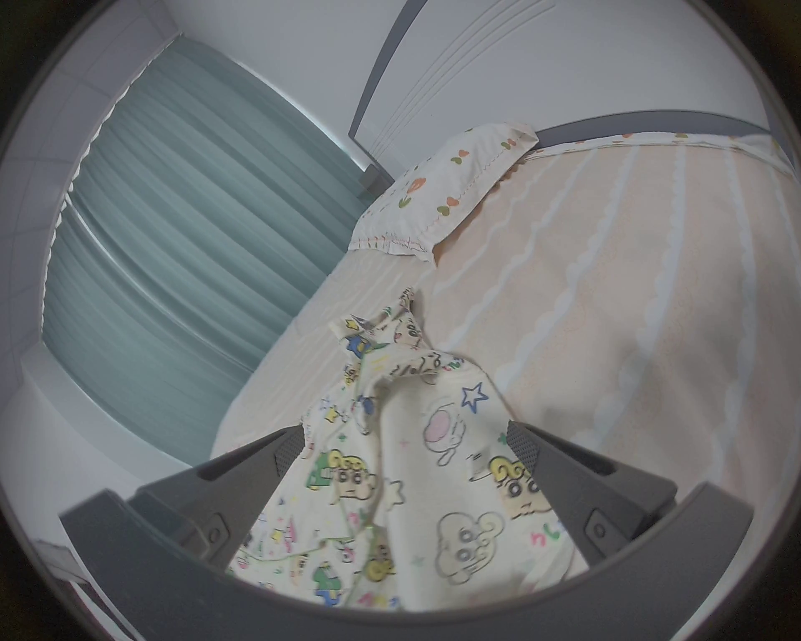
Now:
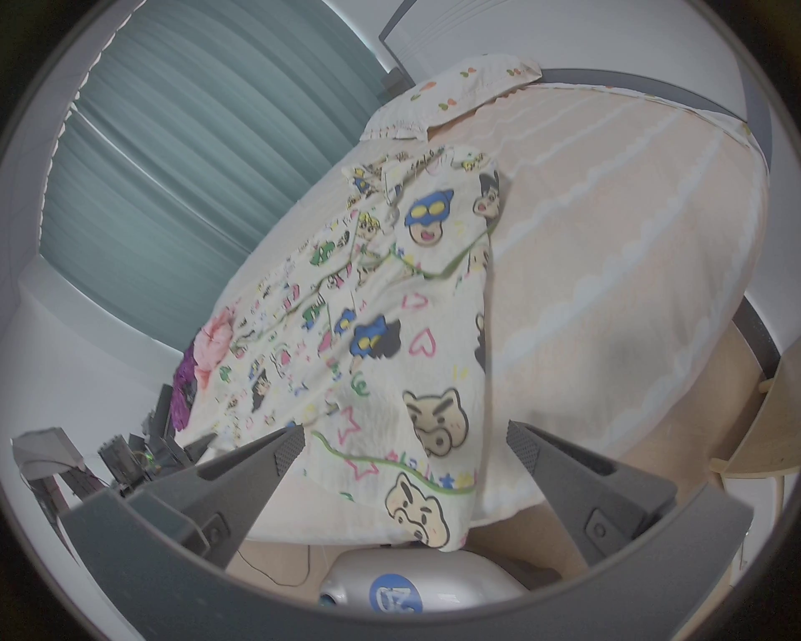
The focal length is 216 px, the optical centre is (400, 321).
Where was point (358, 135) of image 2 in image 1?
[346, 242]
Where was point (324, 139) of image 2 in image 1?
[314, 249]
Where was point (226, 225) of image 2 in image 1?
[225, 343]
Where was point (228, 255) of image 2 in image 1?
[230, 372]
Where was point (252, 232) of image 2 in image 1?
[252, 350]
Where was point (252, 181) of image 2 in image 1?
[246, 297]
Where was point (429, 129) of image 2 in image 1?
[435, 248]
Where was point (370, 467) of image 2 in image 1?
out of view
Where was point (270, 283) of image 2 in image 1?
hidden
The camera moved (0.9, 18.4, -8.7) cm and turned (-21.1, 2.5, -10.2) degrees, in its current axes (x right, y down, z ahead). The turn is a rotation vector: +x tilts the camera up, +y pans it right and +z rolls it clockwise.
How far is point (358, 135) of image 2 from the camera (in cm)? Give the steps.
In image 1: (346, 242)
Lens distortion: too large to triangulate
Estimated depth ≈ 117.7 cm
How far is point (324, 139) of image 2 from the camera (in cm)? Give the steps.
In image 1: (314, 249)
Lens distortion: too large to triangulate
Estimated depth ≈ 113.0 cm
